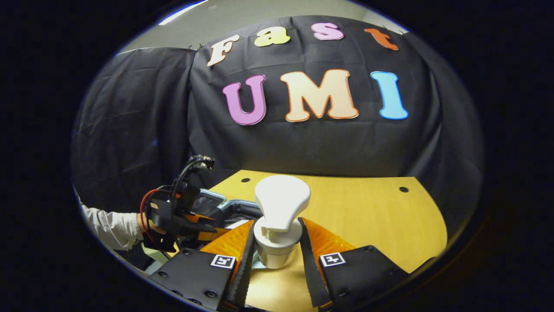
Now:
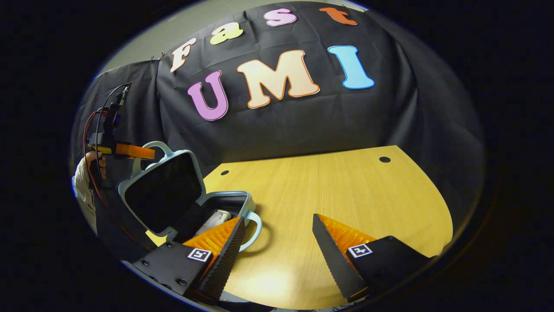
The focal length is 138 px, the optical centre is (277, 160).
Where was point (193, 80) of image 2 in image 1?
[231, 79]
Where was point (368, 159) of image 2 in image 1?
[388, 187]
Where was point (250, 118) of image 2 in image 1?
[284, 130]
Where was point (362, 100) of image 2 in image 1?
[394, 131]
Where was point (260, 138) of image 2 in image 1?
[290, 152]
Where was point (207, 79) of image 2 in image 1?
[247, 82]
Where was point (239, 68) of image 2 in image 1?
[282, 77]
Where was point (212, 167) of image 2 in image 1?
[231, 171]
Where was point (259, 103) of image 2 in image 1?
[298, 118]
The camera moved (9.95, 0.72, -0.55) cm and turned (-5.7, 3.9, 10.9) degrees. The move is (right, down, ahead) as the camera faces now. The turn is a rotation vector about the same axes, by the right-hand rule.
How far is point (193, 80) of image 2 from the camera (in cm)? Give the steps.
Match in image 1: (231, 79)
Lens distortion: too large to triangulate
Estimated depth ≈ 66.5 cm
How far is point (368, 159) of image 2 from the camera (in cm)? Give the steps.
Match in image 1: (388, 187)
Lens distortion: too large to triangulate
Estimated depth ≈ 57.7 cm
